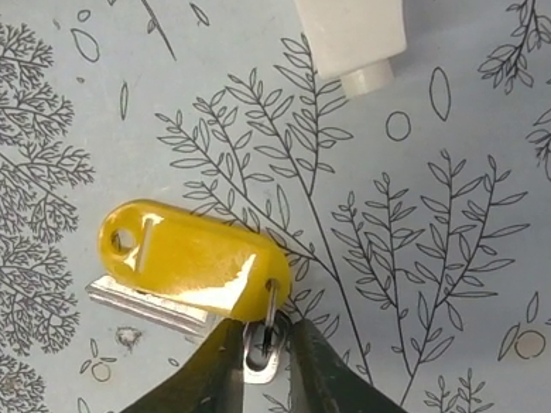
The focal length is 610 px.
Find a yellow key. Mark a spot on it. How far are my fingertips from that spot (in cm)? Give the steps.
Where the fingertips would meet: at (265, 331), depth ~ 14.9 cm
Yellow key: at (181, 256), depth ~ 14.9 cm
Forward = object depth - fingertip depth = 14.9 - 14.9 = 0.0 cm
Right of the fingertips ~ -2.0 cm
Down from the fingertips ~ -1.8 cm
Distance = sqrt(forward**2 + right**2 + down**2) = sqrt(0.0**2 + (-2.0)**2 + (-1.8)**2) = 2.7 cm
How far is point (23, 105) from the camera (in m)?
0.148
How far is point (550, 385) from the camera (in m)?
0.151
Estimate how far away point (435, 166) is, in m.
0.139
